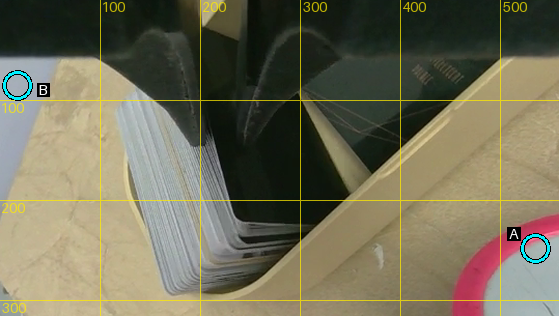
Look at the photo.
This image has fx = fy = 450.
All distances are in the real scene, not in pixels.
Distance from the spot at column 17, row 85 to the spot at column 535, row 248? About 0.359 m.
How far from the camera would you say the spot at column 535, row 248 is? About 0.101 m.
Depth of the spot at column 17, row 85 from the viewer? About 0.335 m.
